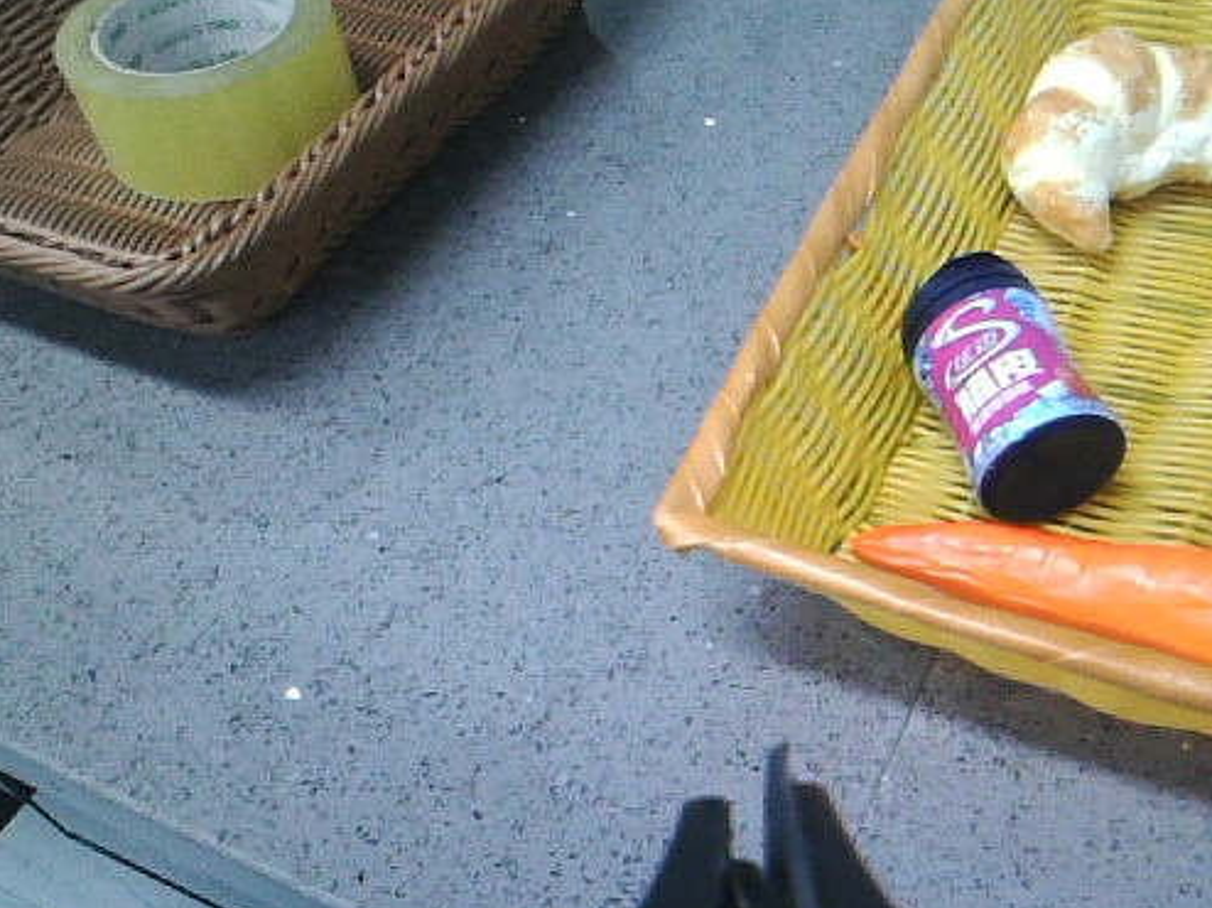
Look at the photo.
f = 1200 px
**Question:** What width must the gripper clear to close on the dark can, in centimetres? Reply in plain English.
**Answer:** I'd estimate 4.1 cm.

**Question:** Along the viewing direction, how far away is the dark can, in centimetres? Reply in plain English.
**Answer:** Close to 35.3 cm.

**Question:** Give the true size of the dark can along its longest axis. [centimetres] Reply in plain English.
**Answer:** around 8.7 cm

